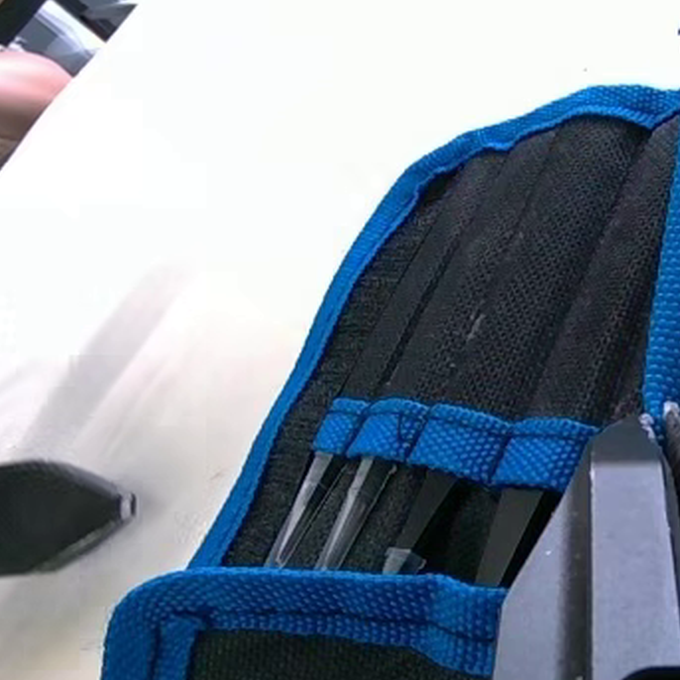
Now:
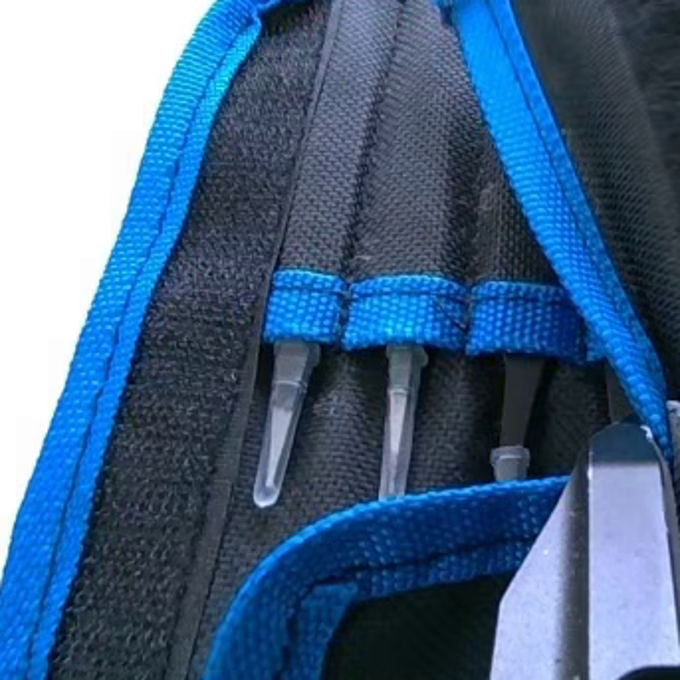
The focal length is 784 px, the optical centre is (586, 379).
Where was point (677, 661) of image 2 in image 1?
on the gripper
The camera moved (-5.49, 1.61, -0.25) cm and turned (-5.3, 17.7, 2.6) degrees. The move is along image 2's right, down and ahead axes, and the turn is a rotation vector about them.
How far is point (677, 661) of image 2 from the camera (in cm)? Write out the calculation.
Match in image 1: it moves with the camera, so can't triangulate
Depth ≈ 5.7 cm
